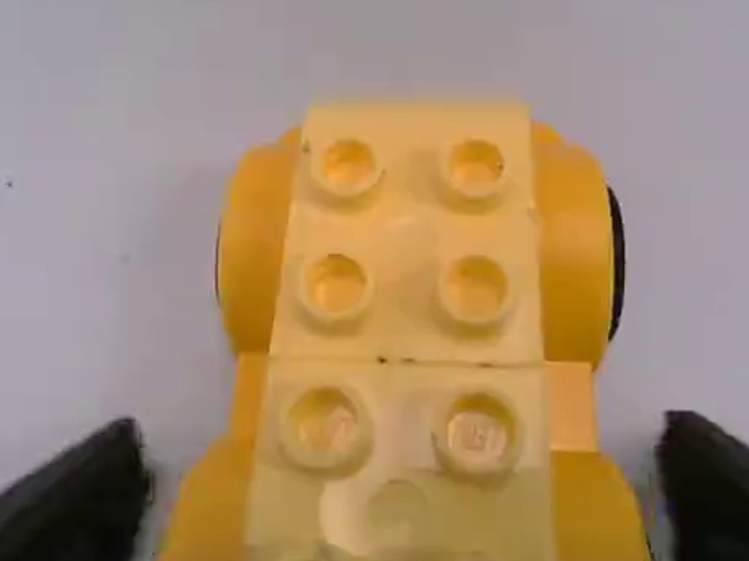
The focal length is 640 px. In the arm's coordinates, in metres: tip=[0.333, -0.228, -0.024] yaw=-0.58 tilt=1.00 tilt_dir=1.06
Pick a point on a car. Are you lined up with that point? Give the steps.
Car: at (405, 312)
Going straight down, the gripper lands at: (405, 450)
Offset right in the picture ≈ 0.003 m
Offset up in the picture ≈ 0.009 m
Picture right, in the arm's axes = (cos(yaw), sin(yaw)) = (cos(-0.58), sin(-0.58)) = (0.836, -0.548)
Picture up, in the arm's axes = (-sin(yaw), cos(yaw)) = (0.548, 0.836)
Move = offset right × picture right + offset up × picture up = 0.003 × (0.836, -0.548) + 0.009 × (0.548, 0.836) = (0.007, 0.006) m
New position = tip + move = (0.333, -0.228) + (0.007, 0.006) = (0.340, -0.222) m
Distance to move = √(0.007² + 0.006²) = 0.009 m
Lined up (within 0.02 m)? 0.009 < 0.02, so yes
